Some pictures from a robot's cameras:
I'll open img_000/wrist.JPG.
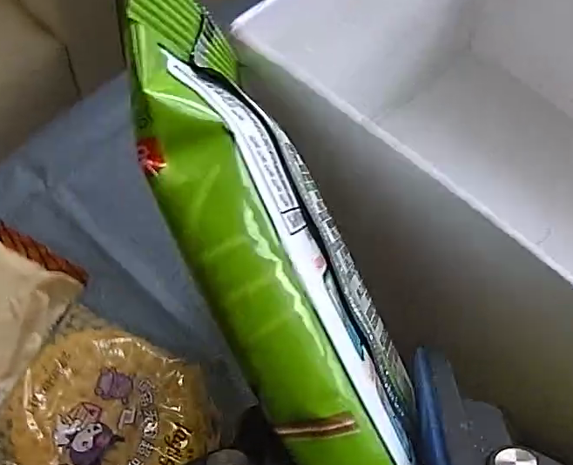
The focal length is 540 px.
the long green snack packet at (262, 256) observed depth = 3.0in.
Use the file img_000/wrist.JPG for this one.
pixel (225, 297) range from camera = 3.0in.
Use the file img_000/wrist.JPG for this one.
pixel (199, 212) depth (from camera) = 3.0in.
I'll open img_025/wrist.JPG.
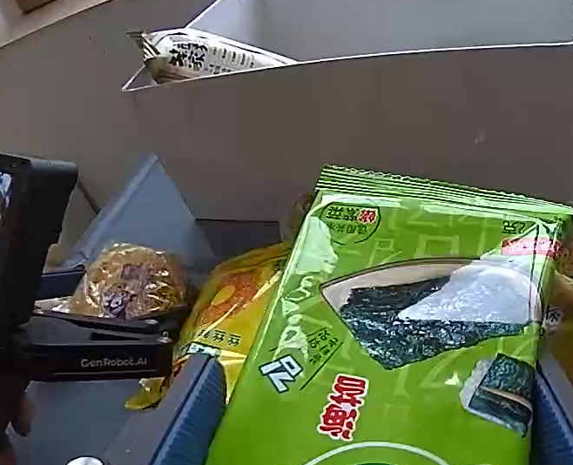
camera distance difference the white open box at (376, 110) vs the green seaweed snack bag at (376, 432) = 6.9in.
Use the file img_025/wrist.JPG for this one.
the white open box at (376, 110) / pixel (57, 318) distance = 7.9in.
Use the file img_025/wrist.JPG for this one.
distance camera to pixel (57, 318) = 10.2in.
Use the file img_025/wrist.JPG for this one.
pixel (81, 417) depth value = 12.5in.
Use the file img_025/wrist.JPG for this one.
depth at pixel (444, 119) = 10.3in.
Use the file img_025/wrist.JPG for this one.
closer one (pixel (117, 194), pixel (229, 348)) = Pixel (229, 348).
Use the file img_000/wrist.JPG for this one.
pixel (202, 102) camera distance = 3.2in.
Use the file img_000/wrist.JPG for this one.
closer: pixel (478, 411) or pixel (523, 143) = Pixel (478, 411).
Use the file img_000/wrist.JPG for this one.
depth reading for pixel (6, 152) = 28.9in.
